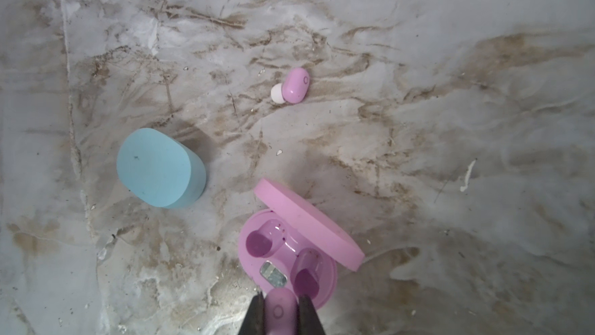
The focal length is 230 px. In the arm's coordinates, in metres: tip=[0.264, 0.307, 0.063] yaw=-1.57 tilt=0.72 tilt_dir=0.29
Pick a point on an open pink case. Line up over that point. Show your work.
Open pink case: at (283, 255)
Where the gripper would land: (278, 307)
Offset right in the image ≈ -0.004 m
Offset up in the image ≈ 0.017 m
Image right, in the arm's axes = (cos(yaw), sin(yaw)) = (cos(-1.57), sin(-1.57)) = (0.001, -1.000)
Image up, in the arm's axes = (-sin(yaw), cos(yaw)) = (1.000, 0.001)
Move = offset right · image right + offset up · image up = -0.004 · (0.001, -1.000) + 0.017 · (1.000, 0.001) = (0.017, 0.004) m
New position = tip + move = (0.264, 0.307) + (0.017, 0.004) = (0.281, 0.311) m
Distance to move = √(0.017² + 0.004²) = 0.017 m
Lined up to begin with (within 0.02 m)? 0.017 < 0.02, so yes
